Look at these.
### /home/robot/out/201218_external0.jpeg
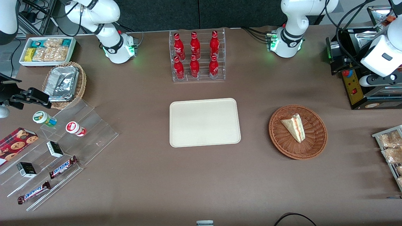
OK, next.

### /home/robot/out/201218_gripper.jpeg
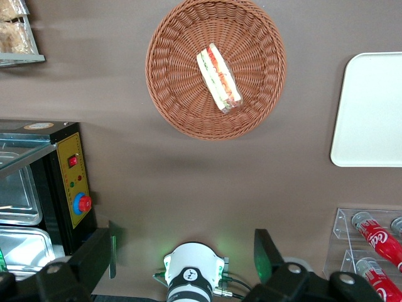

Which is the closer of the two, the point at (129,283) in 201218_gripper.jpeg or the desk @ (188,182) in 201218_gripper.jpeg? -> desk @ (188,182) in 201218_gripper.jpeg
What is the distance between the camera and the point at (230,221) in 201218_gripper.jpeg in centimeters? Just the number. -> 70.2
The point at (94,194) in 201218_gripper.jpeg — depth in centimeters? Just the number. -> 70.0
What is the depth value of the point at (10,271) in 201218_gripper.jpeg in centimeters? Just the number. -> 65.5
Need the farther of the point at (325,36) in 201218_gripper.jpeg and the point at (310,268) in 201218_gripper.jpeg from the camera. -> point at (310,268) in 201218_gripper.jpeg
